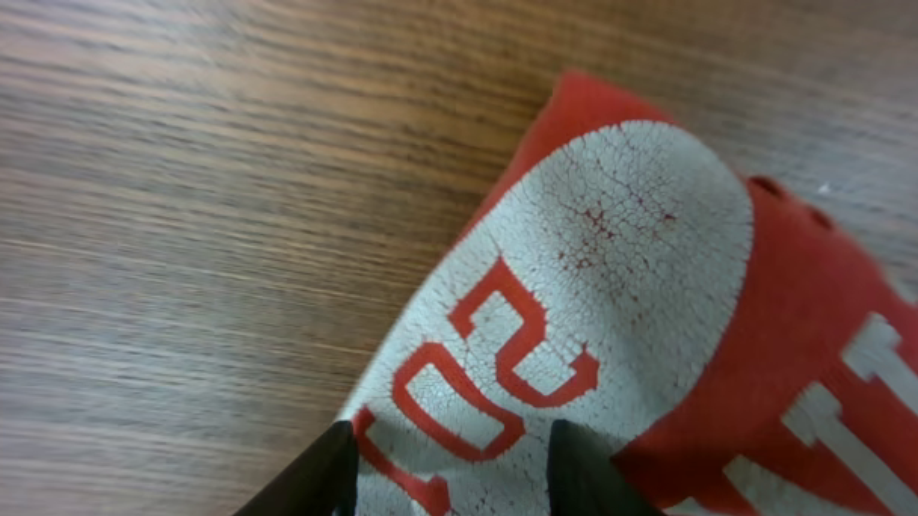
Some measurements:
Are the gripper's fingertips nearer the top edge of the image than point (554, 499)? yes
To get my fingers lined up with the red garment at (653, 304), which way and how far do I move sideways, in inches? 1.3 right
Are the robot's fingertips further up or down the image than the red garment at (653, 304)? down
